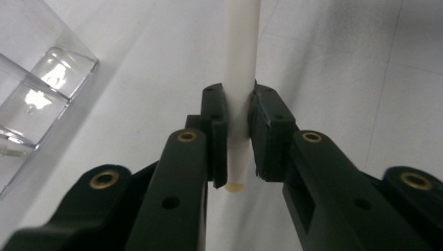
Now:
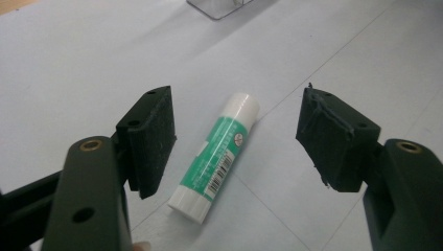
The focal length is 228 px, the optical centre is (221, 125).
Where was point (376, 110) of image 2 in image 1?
out of view
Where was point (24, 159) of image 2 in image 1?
out of view
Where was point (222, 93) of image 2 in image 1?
out of view
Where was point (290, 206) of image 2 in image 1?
out of view
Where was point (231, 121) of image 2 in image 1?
out of view
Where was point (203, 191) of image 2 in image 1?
out of view
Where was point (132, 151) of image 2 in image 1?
on the gripper
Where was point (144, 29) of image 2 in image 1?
out of view
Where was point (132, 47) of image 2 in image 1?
out of view
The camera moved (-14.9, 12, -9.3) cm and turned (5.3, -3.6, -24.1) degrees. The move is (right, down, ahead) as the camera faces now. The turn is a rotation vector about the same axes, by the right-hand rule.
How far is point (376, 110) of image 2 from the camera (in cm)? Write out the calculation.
Match in image 1: out of view, so can't triangulate
Estimated depth ≈ 19.8 cm
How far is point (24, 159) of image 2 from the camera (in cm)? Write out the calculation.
Match in image 1: out of view, so can't triangulate
Estimated depth ≈ 17.3 cm
